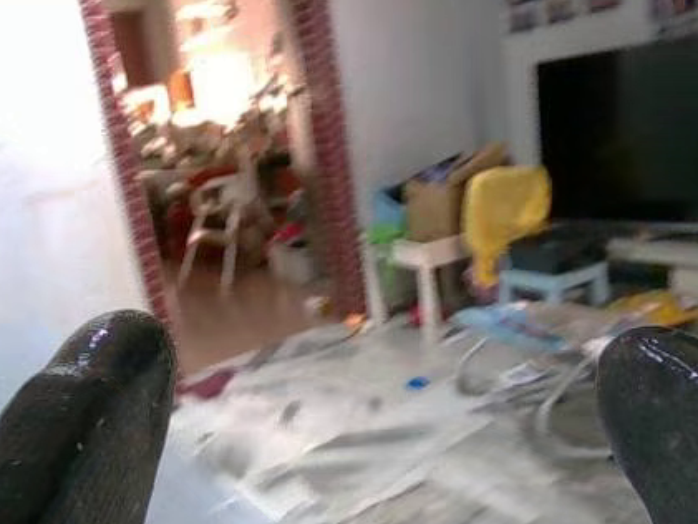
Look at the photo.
Operator: Identify the one closer to the camera: the spot at pixel (168, 362) or the spot at pixel (5, 417).
Robot: The spot at pixel (5, 417).
Operator: Identify the one closer to the camera: the spot at pixel (58, 395) or the spot at pixel (639, 373).
Robot: The spot at pixel (58, 395).
Operator: How far is the spot at pixel (83, 456) from me, looking through this camera? Measure in centimeters.
Robot: 6.7 cm.
Operator: If I'm looking through this camera, how far away is the spot at pixel (678, 490)? Measure in centimeters.
Robot: 8.2 cm.
Operator: I want to know how far the spot at pixel (664, 448) is from the camera. Measure in centimeters.
Robot: 8.6 cm.
Operator: Can you estimate how far the spot at pixel (678, 490) is from the spot at pixel (5, 417)? Measure in centimeters.
Robot: 7.9 cm.
Operator: What distance separates the spot at pixel (58, 395) from the spot at pixel (639, 373)? Measure in centimeters.
Robot: 7.5 cm.
